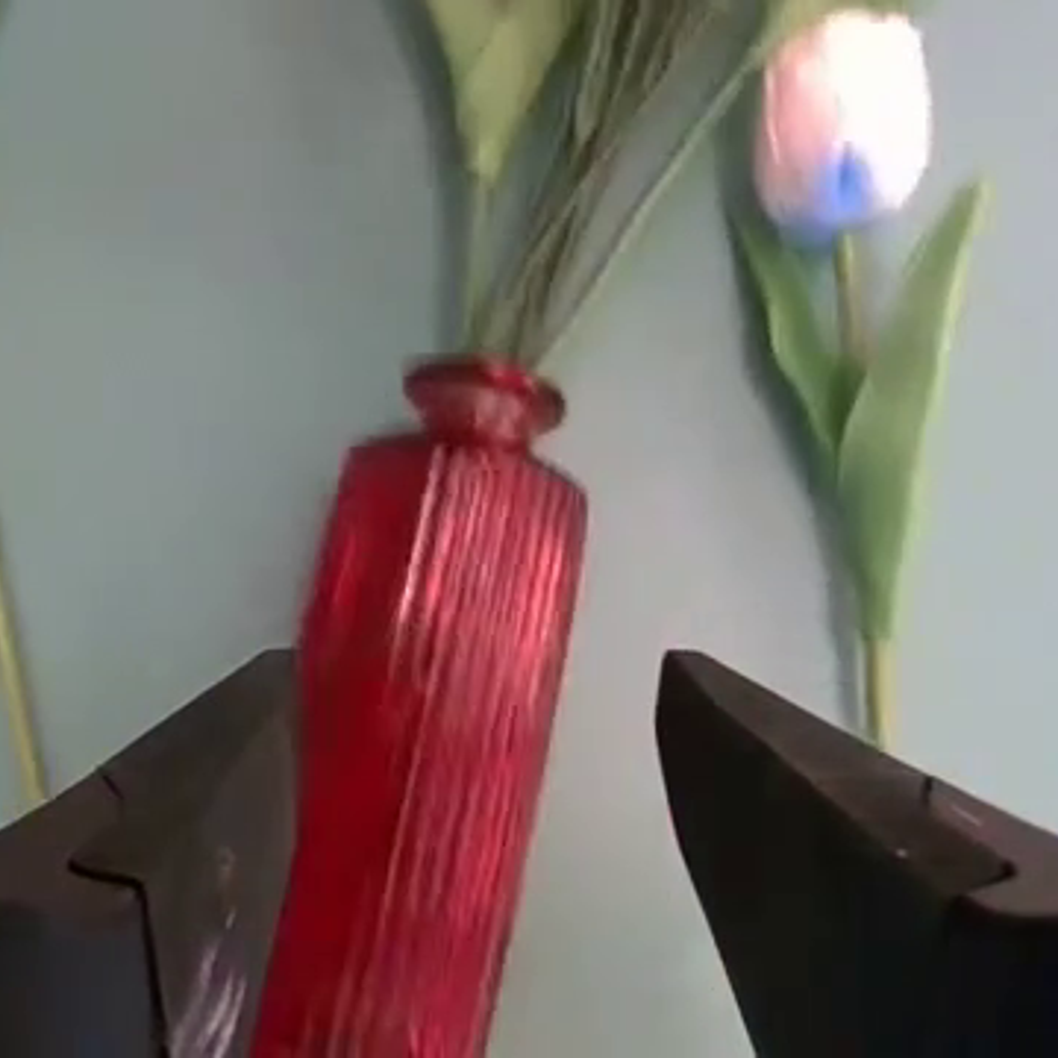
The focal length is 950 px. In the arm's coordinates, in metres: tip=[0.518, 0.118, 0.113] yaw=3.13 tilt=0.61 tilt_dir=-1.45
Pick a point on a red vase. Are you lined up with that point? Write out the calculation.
Red vase: pixel (439, 612)
Spot straight below the gripper: (490, 717)
Error right in the picture ≈ -0.008 m
Error up in the picture ≈ 0.017 m
Picture right, in the arm's axes = (cos(yaw), sin(yaw)) = (cos(3.13), sin(3.13)) = (-1.000, 0.012)
Picture up, in the arm's axes = (-sin(yaw), cos(yaw)) = (-0.012, -1.000)
Move = error right * picture right + error up * picture up = -0.008 * (-1.000, 0.012) + 0.017 * (-0.012, -1.000) = (0.008, -0.017) m
Goal = tip + move = (0.518, 0.118) + (0.008, -0.017) = (0.526, 0.101) m
Length of the move = sqrt(0.008^2 + (-0.017)^2) = 0.019 m
Lined up (within 0.02 m)? 0.019 < 0.02, so yes
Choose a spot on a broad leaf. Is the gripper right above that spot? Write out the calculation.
Broad leaf: pixel (877, 474)
Spot straight below the gripper: (490, 717)
Error right in the picture ≈ 0.087 m
Error up in the picture ≈ 0.055 m
Picture right, in the arm's axes = (cos(yaw), sin(yaw)) = (cos(3.13), sin(3.13)) = (-1.000, 0.012)
Picture up, in the arm's axes = (-sin(yaw), cos(yaw)) = (-0.012, -1.000)
Move = error right * picture right + error up * picture up = 0.087 * (-1.000, 0.012) + 0.055 * (-0.012, -1.000) = (-0.088, -0.054) m
Goal = tip + move = (0.518, 0.118) + (-0.088, -0.054) = (0.430, 0.064) m
Length of the move = sqrt((-0.088)^2 + (-0.054)^2) = 0.103 m
Lined up (within 0.02 m)? 0.103 >= 0.02, so no
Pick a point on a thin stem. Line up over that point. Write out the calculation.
Thin stem: pixel (22, 730)
Spot straight below the gripper: (490, 717)
Error right in the picture ≈ -0.107 m
Error up in the picture ≈ 0.000 m
Picture right, in the arm's axes = (cos(yaw), sin(yaw)) = (cos(3.13), sin(3.13)) = (-1.000, 0.012)
Picture up, in the arm's axes = (-sin(yaw), cos(yaw)) = (-0.012, -1.000)
Move = error right * picture right + error up * picture up = -0.107 * (-1.000, 0.012) + 0.000 * (-0.012, -1.000) = (0.107, -0.001) m
Goal = tip + move = (0.518, 0.118) + (0.107, -0.001) = (0.625, 0.117) m
Length of the move = sqrt(0.107^2 + (-0.001)^2) = 0.107 m
Already lined up (within 0.02 m)? 0.107 >= 0.02, so no
